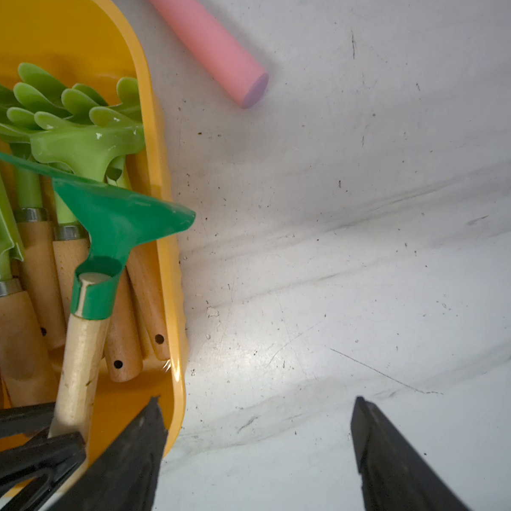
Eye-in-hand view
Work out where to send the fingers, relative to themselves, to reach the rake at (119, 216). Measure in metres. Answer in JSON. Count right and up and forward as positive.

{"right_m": -0.059, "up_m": 0.049, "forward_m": 0.047}

